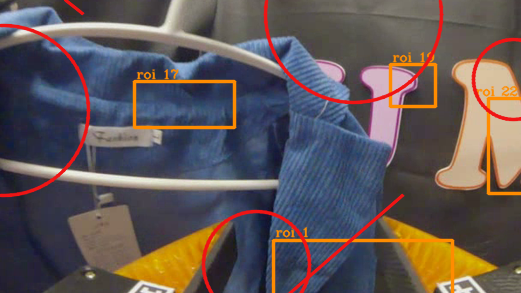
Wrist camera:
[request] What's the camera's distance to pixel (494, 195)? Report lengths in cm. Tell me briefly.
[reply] Looking through the camera, pixel (494, 195) is about 41.6cm away.
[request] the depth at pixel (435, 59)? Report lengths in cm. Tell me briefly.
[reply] The camera depth at pixel (435, 59) is 42.8cm.
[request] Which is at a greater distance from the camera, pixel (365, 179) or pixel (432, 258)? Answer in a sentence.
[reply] Comparing how far pixel (365, 179) and pixel (432, 258) are from the camera, the farther is pixel (365, 179).
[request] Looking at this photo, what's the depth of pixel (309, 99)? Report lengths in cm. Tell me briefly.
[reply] Along the camera's viewing axis, pixel (309, 99) is 16.5cm out.
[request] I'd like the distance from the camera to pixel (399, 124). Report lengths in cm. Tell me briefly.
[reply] The camera depth at pixel (399, 124) is 50.5cm.
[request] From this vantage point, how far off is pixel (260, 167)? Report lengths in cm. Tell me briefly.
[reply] From the viewpoint of this photo, pixel (260, 167) is 20.4cm away.
